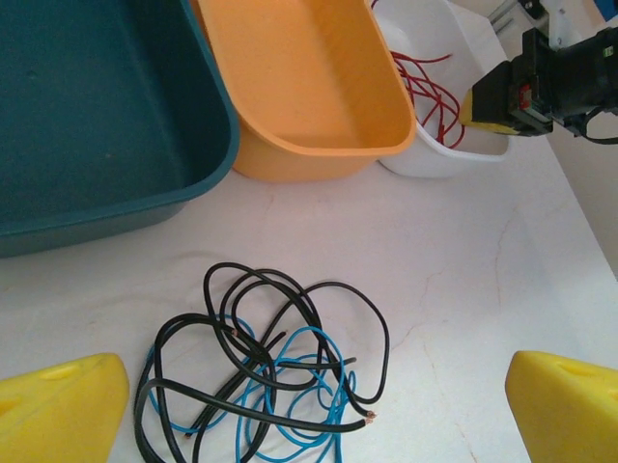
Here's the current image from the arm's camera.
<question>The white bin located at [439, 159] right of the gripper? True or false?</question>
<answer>true</answer>
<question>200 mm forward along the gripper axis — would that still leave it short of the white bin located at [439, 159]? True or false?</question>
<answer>true</answer>
